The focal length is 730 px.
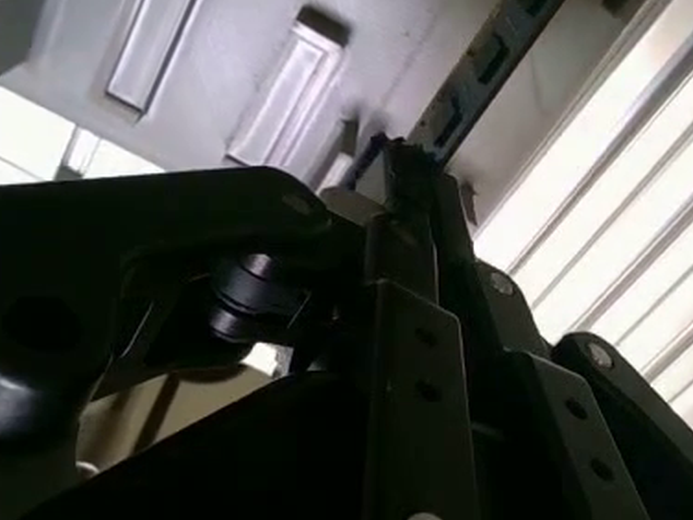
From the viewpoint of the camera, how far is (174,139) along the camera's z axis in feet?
0.816

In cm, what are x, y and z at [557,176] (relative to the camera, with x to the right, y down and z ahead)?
(7.5, -3.0, 25.5)

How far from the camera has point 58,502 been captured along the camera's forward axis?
6.4 cm

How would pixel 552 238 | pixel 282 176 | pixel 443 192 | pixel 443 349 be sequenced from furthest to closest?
pixel 552 238
pixel 443 192
pixel 282 176
pixel 443 349

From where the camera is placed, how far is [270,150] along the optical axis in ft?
0.792

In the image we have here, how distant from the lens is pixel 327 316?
113 millimetres

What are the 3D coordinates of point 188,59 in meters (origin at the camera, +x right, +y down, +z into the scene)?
(-0.051, -0.064, 0.234)

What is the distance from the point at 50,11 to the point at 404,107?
0.115 metres

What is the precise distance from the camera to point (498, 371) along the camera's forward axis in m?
0.099

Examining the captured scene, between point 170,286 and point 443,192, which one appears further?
point 443,192

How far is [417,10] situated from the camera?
8.64 inches

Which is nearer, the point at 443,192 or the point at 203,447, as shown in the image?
the point at 203,447

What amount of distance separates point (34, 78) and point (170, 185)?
0.566ft

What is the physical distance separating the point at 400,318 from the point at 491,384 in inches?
0.69

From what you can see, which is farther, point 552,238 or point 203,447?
point 552,238

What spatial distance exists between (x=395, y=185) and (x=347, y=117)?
103 millimetres

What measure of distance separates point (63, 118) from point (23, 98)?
1.5 centimetres

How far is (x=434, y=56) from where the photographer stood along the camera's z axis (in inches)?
8.93

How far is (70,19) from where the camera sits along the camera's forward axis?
23.0 centimetres

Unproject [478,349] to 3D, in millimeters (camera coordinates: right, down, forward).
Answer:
(19, 13, 107)

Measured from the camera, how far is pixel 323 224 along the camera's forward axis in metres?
0.109

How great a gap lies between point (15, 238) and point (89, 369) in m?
0.019

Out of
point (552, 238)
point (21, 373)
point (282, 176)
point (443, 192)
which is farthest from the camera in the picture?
point (552, 238)
